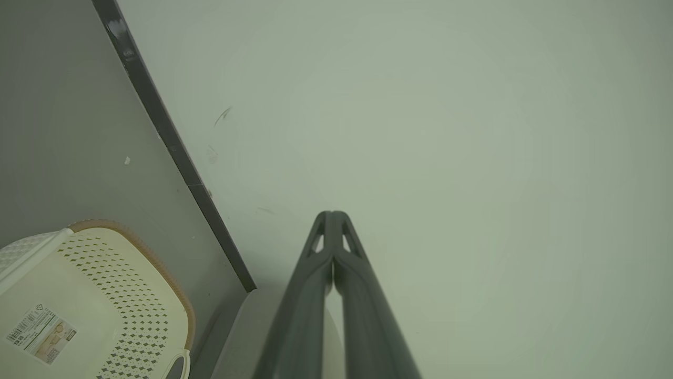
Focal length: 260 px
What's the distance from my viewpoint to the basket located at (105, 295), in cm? 40.5
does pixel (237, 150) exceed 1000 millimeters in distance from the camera No
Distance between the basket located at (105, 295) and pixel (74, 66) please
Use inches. 15.2
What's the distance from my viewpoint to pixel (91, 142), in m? 0.432
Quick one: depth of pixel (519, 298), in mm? 697
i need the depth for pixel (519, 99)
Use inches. 17.4
